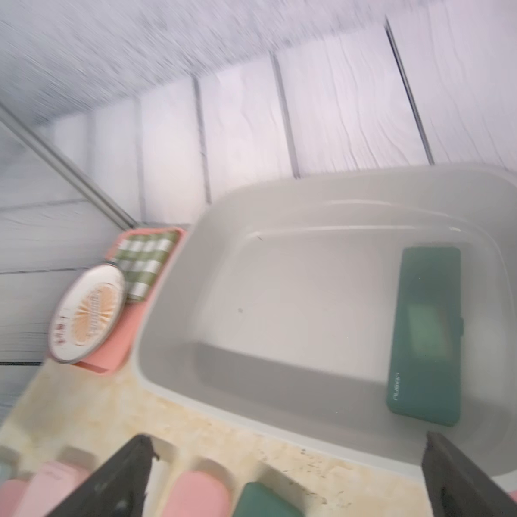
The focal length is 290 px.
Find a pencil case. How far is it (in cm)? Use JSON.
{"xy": [424, 336], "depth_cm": 31.4}
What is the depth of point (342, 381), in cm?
33.7
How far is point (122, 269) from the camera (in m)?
0.60
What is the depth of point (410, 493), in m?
0.28
